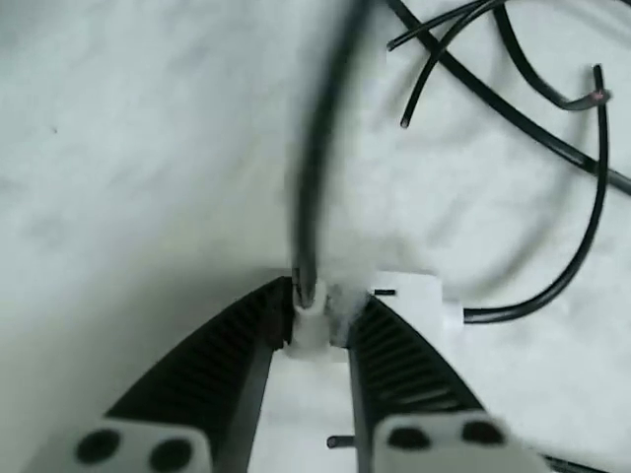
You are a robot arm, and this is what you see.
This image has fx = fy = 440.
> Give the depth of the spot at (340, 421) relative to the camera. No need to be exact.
0.15 meters
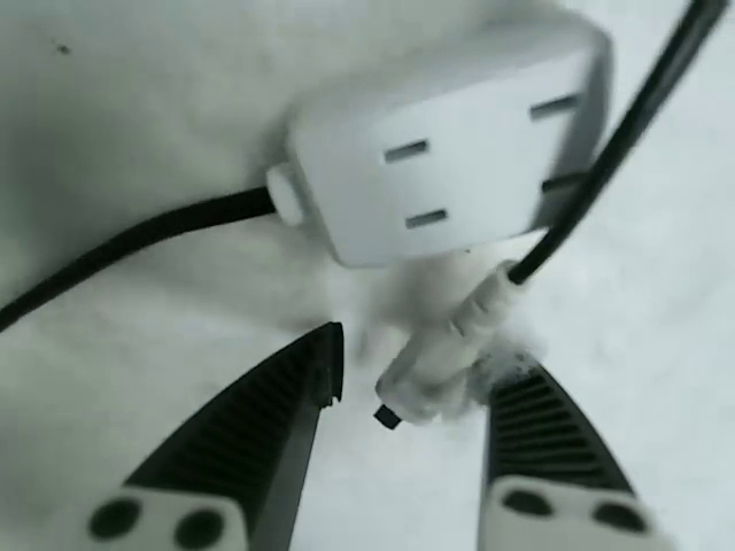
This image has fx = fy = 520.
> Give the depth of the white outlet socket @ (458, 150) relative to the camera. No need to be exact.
0.08 meters
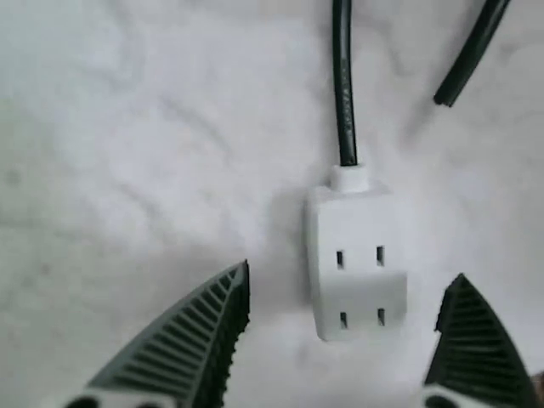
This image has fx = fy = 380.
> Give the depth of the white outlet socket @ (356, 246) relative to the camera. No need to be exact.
0.12 meters
